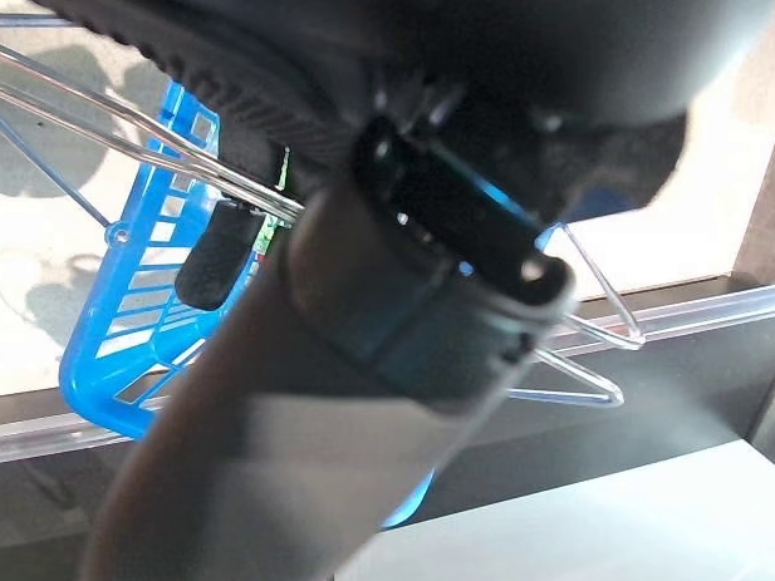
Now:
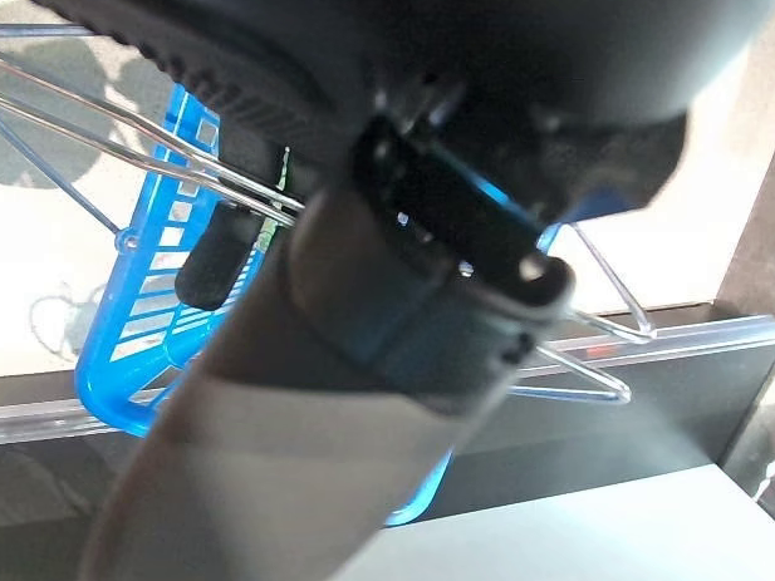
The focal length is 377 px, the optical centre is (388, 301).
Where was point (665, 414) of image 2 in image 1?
[687, 392]
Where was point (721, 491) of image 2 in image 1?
[747, 467]
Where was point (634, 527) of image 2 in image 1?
[662, 509]
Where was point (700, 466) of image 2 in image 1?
[725, 443]
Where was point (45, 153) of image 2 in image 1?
[39, 154]
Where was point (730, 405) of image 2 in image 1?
[755, 378]
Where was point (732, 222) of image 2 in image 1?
[745, 191]
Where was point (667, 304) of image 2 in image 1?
[683, 279]
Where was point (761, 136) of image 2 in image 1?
[770, 99]
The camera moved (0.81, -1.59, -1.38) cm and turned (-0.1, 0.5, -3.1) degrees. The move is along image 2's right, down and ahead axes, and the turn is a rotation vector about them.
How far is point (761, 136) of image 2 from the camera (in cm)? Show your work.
In image 1: (770, 99)
Lens distortion: too large to triangulate
Depth by eye ~ 53.2 cm
